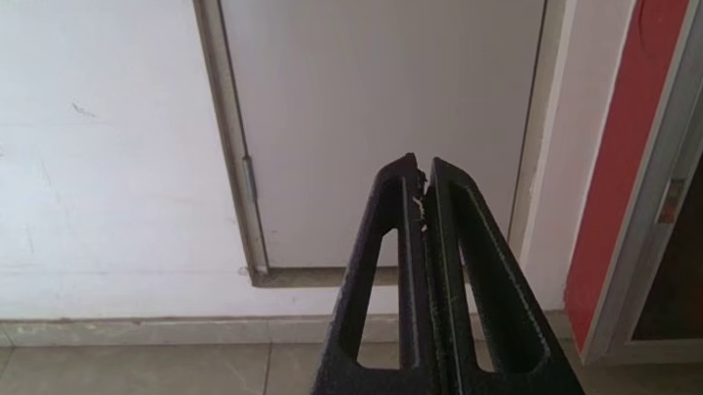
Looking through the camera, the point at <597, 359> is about 1.21 metres away.
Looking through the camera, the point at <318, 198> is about 1.27 metres away.
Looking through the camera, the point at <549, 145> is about 1.13 metres away.
